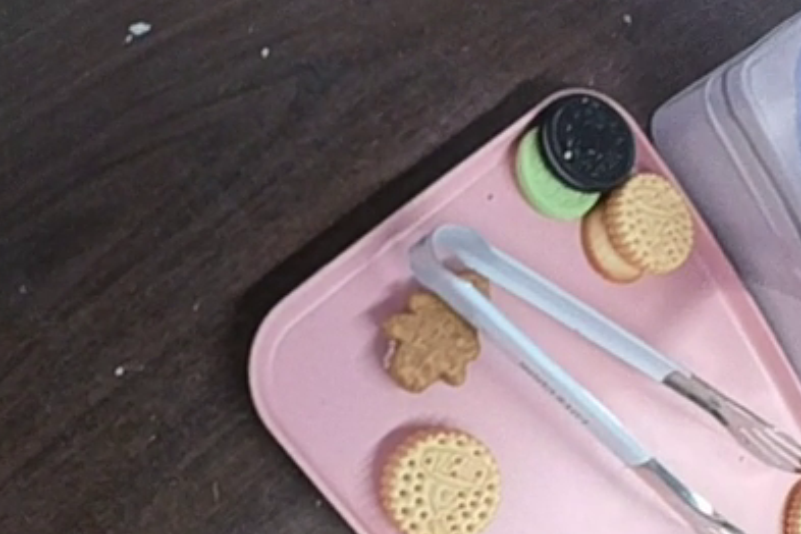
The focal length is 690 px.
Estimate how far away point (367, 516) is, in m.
0.257
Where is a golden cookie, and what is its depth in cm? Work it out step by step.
Location: (443, 479)
Edge pixels: (399, 530), (485, 445)
Size in pixels = sqrt((485 - 399)^2 + (530 - 445)^2) = 121 px
True size: about 4.7 cm
Depth = focal length * true size / size in pixels = 690 * 4.7 / 121 = 26.8 cm
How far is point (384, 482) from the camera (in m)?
0.256
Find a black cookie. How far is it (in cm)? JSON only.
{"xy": [588, 143], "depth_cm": 28.6}
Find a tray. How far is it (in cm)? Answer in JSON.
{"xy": [325, 394], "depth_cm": 26.0}
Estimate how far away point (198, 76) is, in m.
0.267
